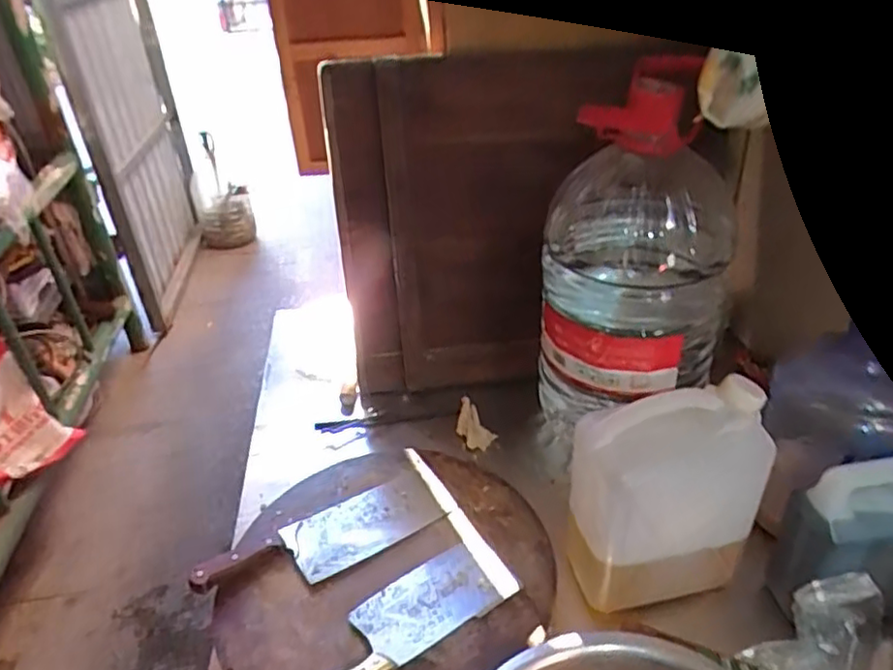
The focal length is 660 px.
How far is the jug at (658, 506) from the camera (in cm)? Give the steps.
Endpoints: (672, 390), (671, 600)
True size ≈ 24.0 cm
Size in pixels = √((672 - 671)² + (600 - 390)²) = 210 px
Distance = focal length × true size / size in pixels = 660 × 24.0 / 210 = 75.4 cm
